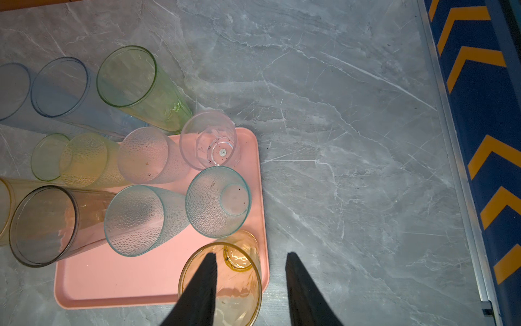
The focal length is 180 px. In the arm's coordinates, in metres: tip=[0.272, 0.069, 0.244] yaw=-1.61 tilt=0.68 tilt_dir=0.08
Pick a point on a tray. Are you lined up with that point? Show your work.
Tray: at (100, 279)
Where the gripper would land if lowered vertically: (268, 220)
Error right in the picture ≈ -0.302 m
Error up in the picture ≈ -0.098 m
Picture right, in the arm's axes = (cos(yaw), sin(yaw)) = (cos(-1.61), sin(-1.61)) = (-0.039, -0.999)
Picture up, in the arm's axes = (-sin(yaw), cos(yaw)) = (0.999, -0.039)
Move = error right × picture right + error up × picture up = -0.302 × (-0.039, -0.999) + (-0.098) × (0.999, -0.039) = (-0.086, 0.306) m
New position = tip + move = (0.272, 0.069) + (-0.086, 0.306) = (0.186, 0.375) m
Length of the move = √((-0.086)² + 0.306²) = 0.318 m
Lined up (within 0.02 m)? 0.318 ≥ 0.02, so no
